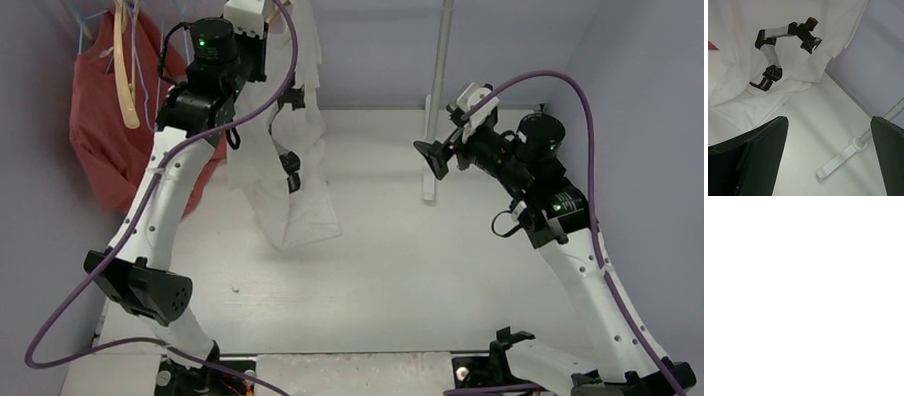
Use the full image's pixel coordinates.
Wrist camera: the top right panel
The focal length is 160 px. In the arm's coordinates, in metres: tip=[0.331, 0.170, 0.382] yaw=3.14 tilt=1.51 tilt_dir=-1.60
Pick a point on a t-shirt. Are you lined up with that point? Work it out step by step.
T-shirt: at (744, 49)
Spot straight below the gripper: (780, 184)
Error right in the image ≈ -0.170 m
Error up in the image ≈ 0.293 m
Image right, in the arm's axes = (cos(yaw), sin(yaw)) = (cos(3.14), sin(3.14)) = (-1.000, 0.002)
Image up, in the arm's axes = (-sin(yaw), cos(yaw)) = (-0.002, -1.000)
Move = error right × image right + error up × image up = -0.170 × (-1.000, 0.002) + 0.293 × (-0.002, -1.000) = (0.169, -0.293) m
Goal = tip + move = (0.331, 0.170) + (0.169, -0.293) = (0.500, -0.123) m
Distance to move = √(0.169² + (-0.293)²) = 0.338 m
Lined up (within 0.02 m)? 0.338 ≥ 0.02, so no
